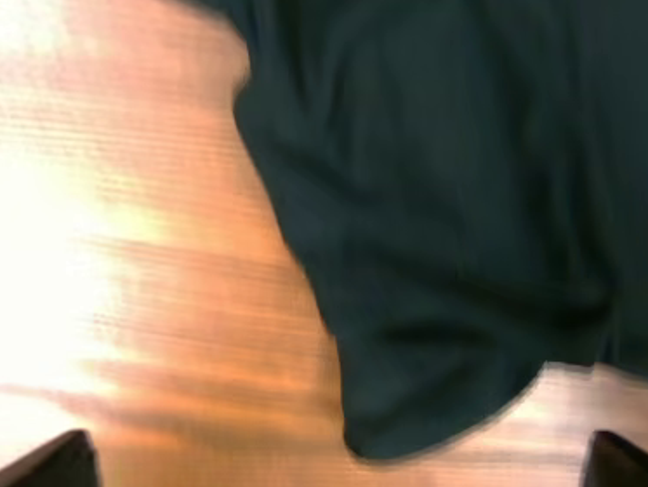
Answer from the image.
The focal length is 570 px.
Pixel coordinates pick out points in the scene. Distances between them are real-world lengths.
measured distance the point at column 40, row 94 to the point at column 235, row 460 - 0.213 m.
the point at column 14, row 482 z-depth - 0.074 m.
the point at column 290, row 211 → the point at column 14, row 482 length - 0.198 m.
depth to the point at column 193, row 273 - 0.272 m.
